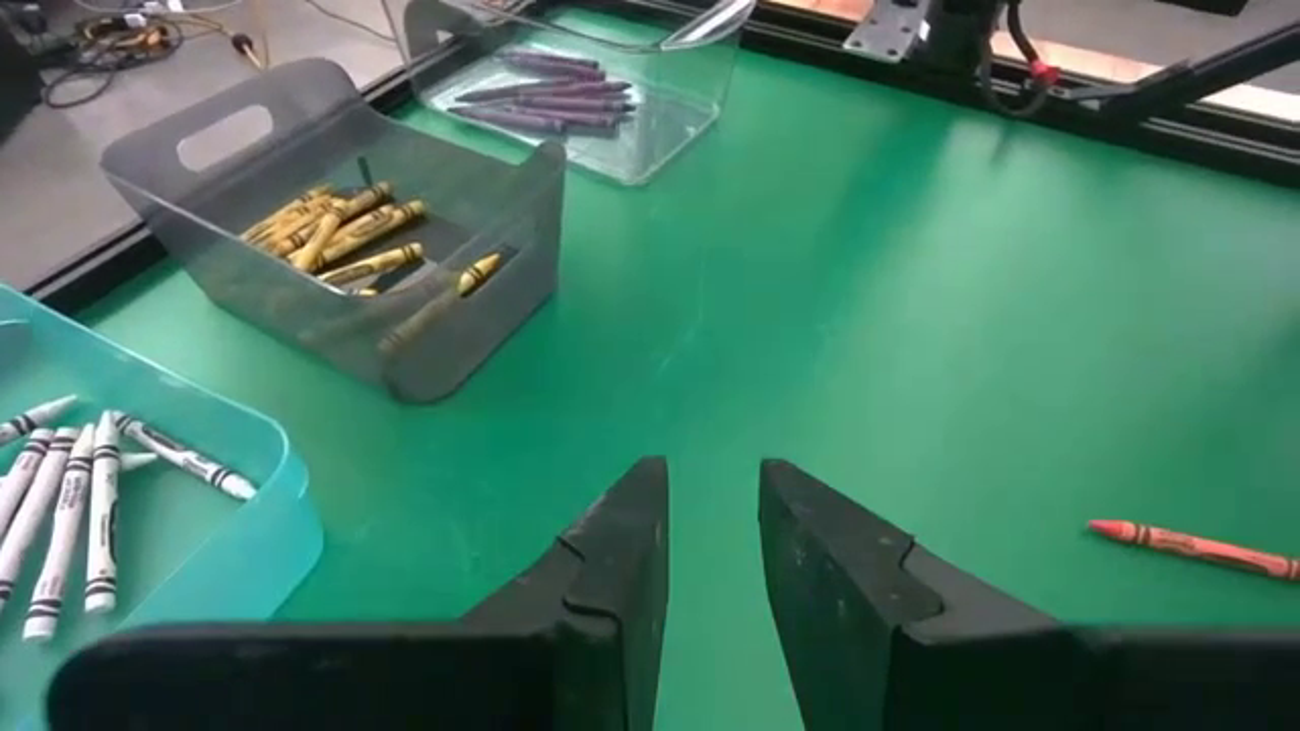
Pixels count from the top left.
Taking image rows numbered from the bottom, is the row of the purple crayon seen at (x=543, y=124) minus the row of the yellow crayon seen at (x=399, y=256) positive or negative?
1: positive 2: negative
1
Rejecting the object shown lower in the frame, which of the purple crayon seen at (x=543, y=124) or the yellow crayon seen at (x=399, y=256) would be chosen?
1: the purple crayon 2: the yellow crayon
1
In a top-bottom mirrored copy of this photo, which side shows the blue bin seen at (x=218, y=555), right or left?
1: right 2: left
2
